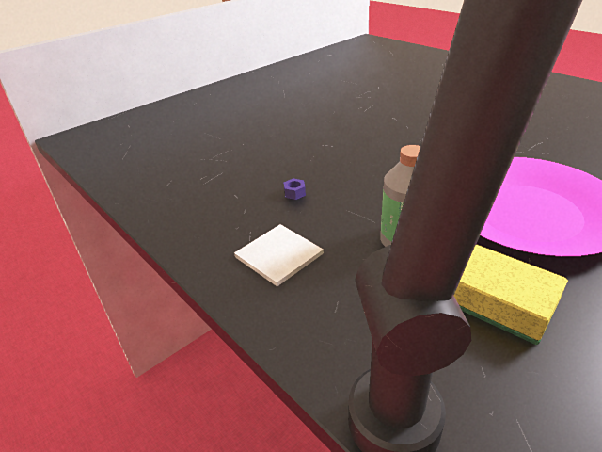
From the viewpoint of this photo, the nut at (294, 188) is 0.699 m away.
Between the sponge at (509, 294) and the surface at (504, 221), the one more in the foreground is the sponge at (509, 294).
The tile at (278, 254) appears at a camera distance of 0.591 m.
